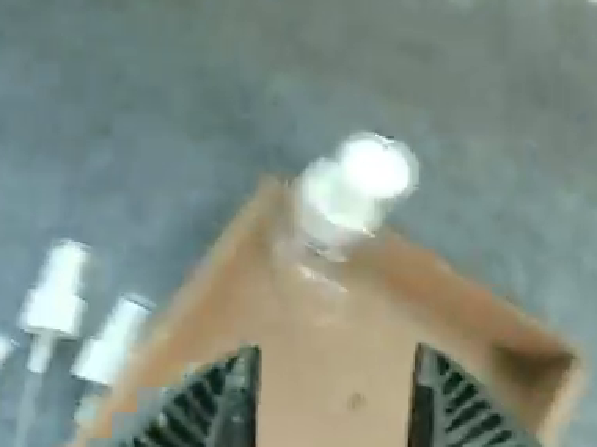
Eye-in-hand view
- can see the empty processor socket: no
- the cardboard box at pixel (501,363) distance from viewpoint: 314 mm
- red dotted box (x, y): no red dotted box in this image
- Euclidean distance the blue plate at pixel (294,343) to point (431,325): not visible
